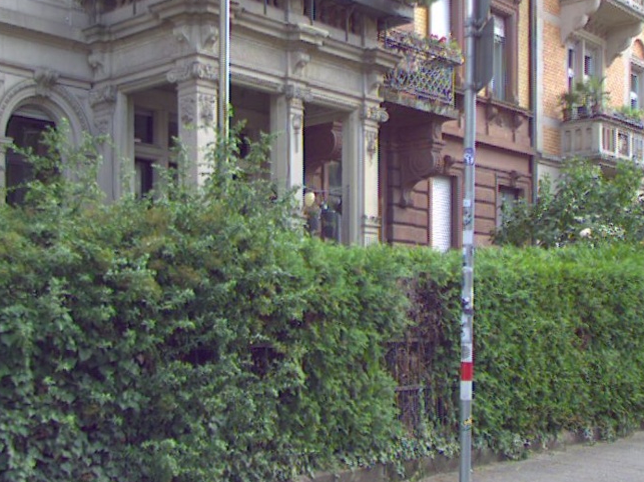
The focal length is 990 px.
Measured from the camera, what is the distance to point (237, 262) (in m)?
6.86

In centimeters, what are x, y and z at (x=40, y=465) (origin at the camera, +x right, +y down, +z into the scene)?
(-167, 128, 567)

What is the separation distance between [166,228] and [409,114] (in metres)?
13.4

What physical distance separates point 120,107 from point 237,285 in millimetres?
7345

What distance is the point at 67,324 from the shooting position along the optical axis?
223 inches

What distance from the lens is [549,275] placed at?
10516mm

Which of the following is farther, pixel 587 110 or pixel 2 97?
pixel 587 110

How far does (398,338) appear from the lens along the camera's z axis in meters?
8.76

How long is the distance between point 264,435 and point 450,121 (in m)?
14.4

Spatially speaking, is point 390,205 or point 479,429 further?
point 390,205

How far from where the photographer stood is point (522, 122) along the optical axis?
23503 millimetres

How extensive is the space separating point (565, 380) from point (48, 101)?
7445 mm

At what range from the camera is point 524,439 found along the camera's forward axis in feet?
33.4

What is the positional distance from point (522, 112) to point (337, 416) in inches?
651

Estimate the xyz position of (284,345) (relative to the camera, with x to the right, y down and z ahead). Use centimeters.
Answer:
(-28, 75, 741)

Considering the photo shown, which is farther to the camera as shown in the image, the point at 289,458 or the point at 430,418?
the point at 430,418

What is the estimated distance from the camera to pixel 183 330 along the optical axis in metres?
6.57

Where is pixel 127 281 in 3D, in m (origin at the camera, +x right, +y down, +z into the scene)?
(-1.19, 0.24, 5.97)

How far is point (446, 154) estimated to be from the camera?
63.0ft

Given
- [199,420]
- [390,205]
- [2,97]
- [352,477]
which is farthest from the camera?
[390,205]

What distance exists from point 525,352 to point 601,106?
606 inches

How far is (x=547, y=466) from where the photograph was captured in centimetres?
945

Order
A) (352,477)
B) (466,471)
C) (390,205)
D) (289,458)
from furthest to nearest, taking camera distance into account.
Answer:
(390,205) > (466,471) > (352,477) > (289,458)
